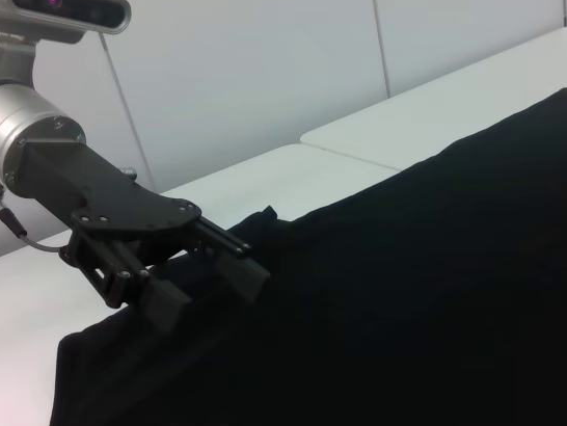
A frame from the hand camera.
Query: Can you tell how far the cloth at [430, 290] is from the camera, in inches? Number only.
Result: 17.7
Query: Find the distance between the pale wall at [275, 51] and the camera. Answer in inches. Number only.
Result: 34.8
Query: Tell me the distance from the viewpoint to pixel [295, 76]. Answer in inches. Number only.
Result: 35.9
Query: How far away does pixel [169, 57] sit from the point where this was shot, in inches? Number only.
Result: 32.0
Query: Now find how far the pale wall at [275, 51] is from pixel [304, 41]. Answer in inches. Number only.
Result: 1.9
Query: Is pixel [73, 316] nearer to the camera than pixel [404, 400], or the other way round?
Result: pixel [404, 400]
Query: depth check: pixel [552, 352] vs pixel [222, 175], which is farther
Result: pixel [222, 175]
